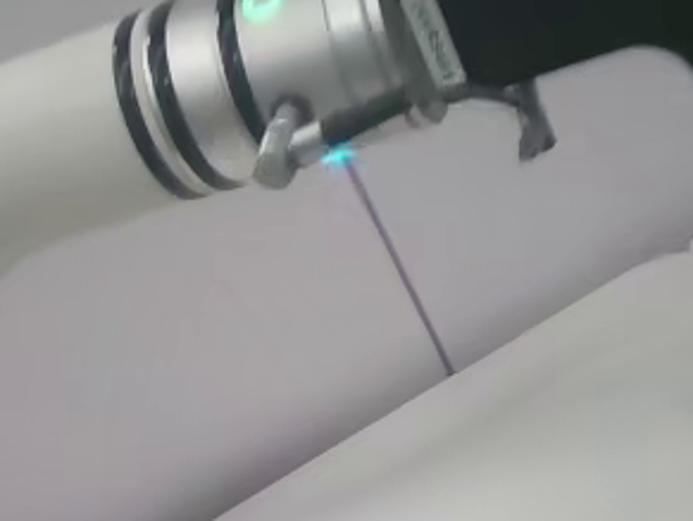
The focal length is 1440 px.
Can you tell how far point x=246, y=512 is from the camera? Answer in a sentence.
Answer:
Relative to the camera, point x=246, y=512 sits at a depth of 82.8cm.
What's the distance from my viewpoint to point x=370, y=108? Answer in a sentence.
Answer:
Measured from the camera, point x=370, y=108 is 46.9cm away.
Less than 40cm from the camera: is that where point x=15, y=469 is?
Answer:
nope
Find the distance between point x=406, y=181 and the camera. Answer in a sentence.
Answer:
By my estimate, point x=406, y=181 is 87.6cm from the camera.
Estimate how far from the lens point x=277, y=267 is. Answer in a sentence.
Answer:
Looking through the camera, point x=277, y=267 is about 86.0cm away.
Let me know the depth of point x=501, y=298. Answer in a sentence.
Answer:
Point x=501, y=298 has a depth from the camera of 90.6cm.
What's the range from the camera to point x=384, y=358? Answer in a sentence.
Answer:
Looking through the camera, point x=384, y=358 is about 88.8cm away.
